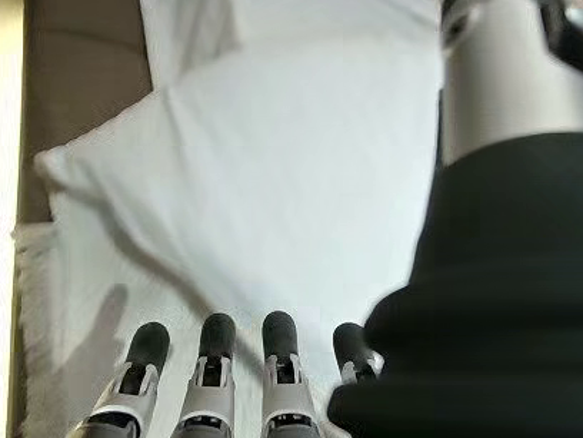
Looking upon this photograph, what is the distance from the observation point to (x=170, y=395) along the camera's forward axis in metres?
0.34

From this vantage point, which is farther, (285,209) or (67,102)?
(67,102)

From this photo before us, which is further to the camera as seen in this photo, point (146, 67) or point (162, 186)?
point (146, 67)

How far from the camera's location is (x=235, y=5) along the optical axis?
1.840 ft

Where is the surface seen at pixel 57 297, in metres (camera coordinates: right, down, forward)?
(-0.209, 0.071, 0.378)

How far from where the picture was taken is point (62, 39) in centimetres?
58.9

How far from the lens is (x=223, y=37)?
56.3cm

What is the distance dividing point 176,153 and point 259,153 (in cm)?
7.3

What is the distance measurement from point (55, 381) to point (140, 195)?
17.0cm

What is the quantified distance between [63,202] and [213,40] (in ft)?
0.97

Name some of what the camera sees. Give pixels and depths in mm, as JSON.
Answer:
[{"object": "white fringed cover", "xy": [80, 302], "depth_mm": 369}]

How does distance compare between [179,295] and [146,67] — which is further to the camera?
[146,67]

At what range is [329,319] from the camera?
33.8 cm

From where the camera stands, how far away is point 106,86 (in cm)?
59.3

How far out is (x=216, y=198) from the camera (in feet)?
1.19

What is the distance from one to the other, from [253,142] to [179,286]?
14.3 cm

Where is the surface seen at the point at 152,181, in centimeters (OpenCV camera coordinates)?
(-11.9, -3.2, 37.1)

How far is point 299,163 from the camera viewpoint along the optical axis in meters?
0.39
